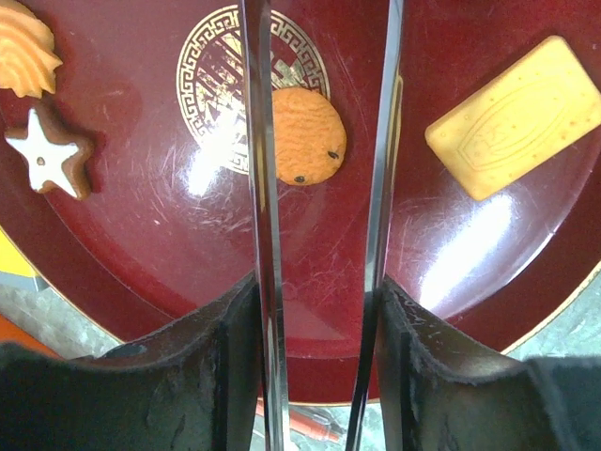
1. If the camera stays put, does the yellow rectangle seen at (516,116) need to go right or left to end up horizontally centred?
left
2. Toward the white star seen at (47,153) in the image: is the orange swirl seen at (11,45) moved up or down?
down
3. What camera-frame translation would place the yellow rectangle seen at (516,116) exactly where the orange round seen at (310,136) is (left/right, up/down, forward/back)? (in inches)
left by 3.0in; down by 0.1in; forward by 0.9in
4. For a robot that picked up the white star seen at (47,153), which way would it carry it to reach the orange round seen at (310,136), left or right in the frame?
right
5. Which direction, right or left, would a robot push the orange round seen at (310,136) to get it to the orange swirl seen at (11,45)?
left
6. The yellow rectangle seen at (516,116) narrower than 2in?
yes
